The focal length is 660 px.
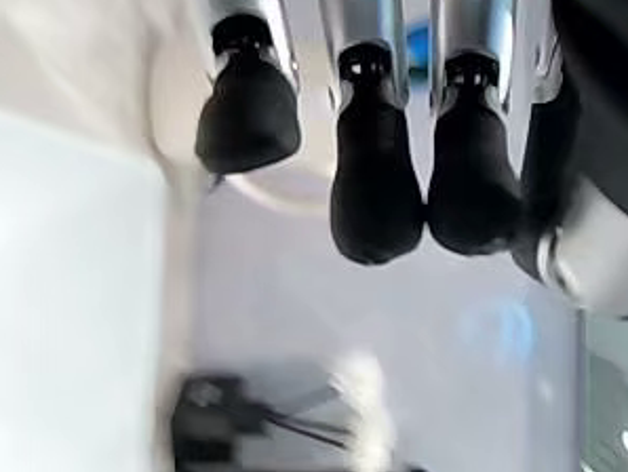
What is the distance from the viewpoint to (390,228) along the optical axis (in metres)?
0.13

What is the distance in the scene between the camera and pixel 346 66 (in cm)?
14.4

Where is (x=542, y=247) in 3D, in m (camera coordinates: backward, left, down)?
(-0.116, -0.041, 0.002)

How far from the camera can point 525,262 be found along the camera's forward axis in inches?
4.95

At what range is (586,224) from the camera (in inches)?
3.70

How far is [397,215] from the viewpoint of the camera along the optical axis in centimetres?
13.2

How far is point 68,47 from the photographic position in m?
0.29

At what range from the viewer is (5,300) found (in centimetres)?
30.9

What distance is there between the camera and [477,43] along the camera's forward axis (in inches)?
5.21

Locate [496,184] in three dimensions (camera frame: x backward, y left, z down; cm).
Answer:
(-12.2, -3.5, -1.0)

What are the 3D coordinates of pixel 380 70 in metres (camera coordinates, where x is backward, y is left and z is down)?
(-0.142, -0.014, -0.036)

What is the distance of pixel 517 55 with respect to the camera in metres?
0.15
